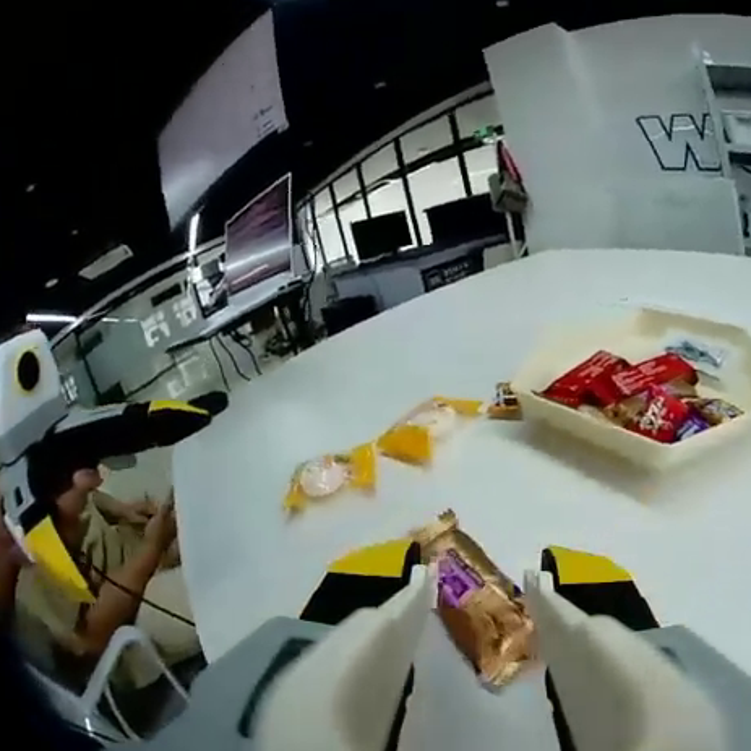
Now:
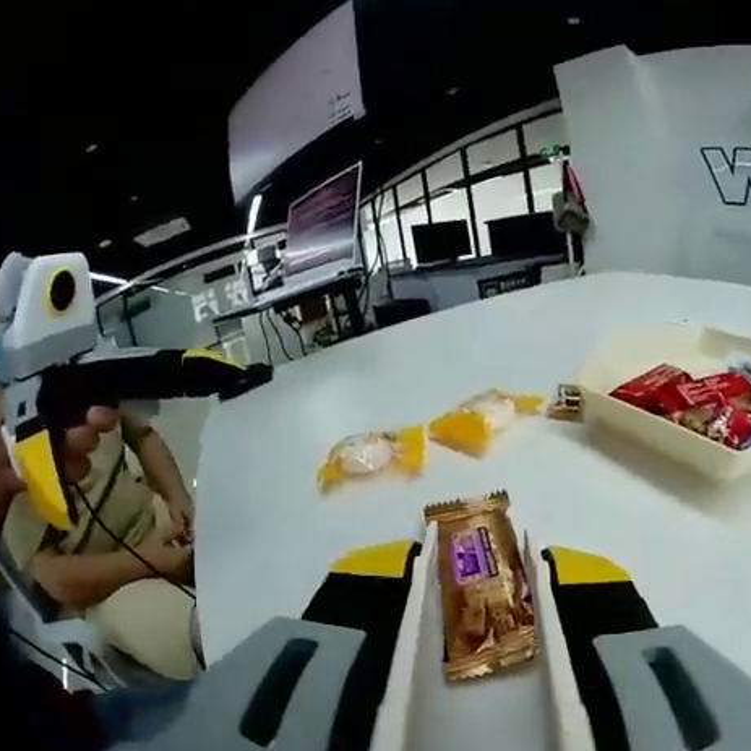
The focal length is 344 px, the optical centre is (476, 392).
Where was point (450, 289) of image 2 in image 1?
[394, 283]
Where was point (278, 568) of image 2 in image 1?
[263, 597]
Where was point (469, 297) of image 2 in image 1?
[413, 291]
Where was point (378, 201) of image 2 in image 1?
[316, 200]
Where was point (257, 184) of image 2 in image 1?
[192, 205]
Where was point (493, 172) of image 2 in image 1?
[428, 159]
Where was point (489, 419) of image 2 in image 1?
[431, 430]
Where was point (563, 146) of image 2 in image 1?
[496, 127]
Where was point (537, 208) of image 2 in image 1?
[474, 190]
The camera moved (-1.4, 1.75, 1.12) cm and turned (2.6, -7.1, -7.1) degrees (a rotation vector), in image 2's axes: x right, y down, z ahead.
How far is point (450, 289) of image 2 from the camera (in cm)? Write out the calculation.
Same point in image 1: (394, 283)
Lens distortion: small
With the camera's turn undone = (394, 283) rotated by (-2.6, 7.1, 7.1) degrees = (451, 295)
Parallax in y = 295 − 289 = 6 px, too small to triangulate
Estimated depth ≈ 239.6 cm
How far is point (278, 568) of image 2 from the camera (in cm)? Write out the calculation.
Same point in image 1: (263, 597)
Lens distortion: too large to triangulate
Estimated depth ≈ 14.2 cm
